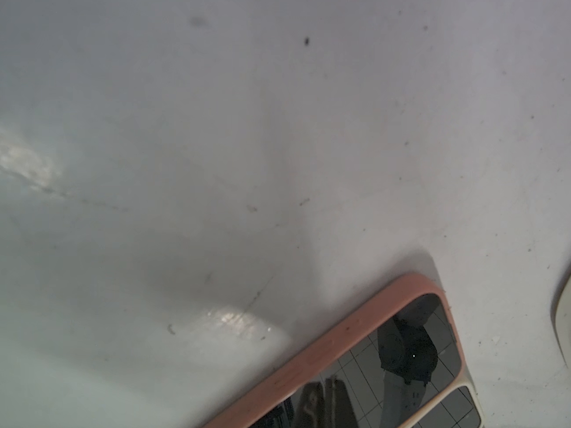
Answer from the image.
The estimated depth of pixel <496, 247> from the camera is 11.9 cm.
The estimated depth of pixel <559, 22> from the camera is 8.5 cm.
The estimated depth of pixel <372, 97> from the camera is 7.8 cm.
